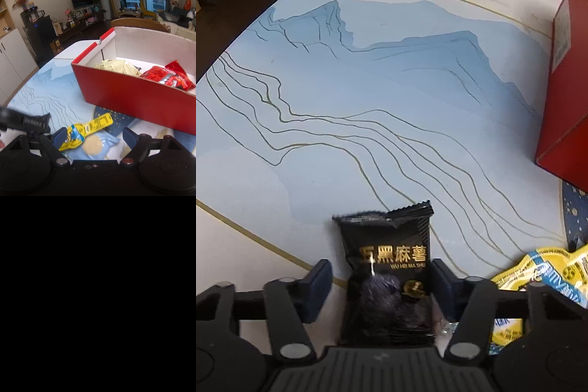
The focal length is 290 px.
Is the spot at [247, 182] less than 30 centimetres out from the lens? Yes.
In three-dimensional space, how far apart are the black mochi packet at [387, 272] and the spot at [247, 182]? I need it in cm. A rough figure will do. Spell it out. Eleven centimetres.
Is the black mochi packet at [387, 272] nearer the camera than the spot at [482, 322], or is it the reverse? The spot at [482, 322].
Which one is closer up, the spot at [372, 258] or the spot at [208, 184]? The spot at [372, 258].
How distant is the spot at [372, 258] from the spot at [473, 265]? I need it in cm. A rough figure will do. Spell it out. Seven centimetres.
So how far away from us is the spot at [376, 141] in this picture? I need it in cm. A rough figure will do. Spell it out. Nineteen centimetres.
